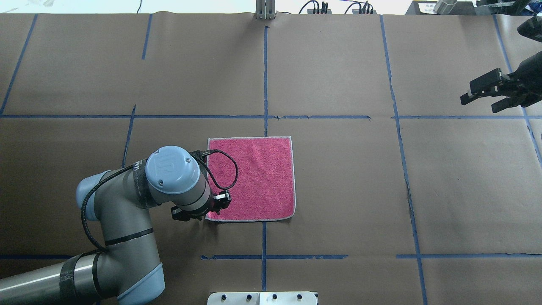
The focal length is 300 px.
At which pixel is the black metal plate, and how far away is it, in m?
(427, 7), 1.098 m
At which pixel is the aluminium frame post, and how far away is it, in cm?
(265, 9), 99.1 cm
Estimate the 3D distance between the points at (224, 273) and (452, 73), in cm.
92.4
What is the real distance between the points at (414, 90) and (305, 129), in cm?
37.6
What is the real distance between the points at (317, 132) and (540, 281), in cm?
67.5
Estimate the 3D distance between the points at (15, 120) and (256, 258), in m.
0.828
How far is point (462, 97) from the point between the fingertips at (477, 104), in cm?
5.7
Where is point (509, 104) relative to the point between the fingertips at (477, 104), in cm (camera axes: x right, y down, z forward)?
5.2, 0.3, -2.4
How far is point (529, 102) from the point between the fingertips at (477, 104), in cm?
8.8
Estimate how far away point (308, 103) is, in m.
0.919
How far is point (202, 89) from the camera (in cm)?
93.4
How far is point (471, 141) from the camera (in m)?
0.873
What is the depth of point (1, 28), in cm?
99.9
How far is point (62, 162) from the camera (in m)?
0.840
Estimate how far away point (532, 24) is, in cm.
53.9
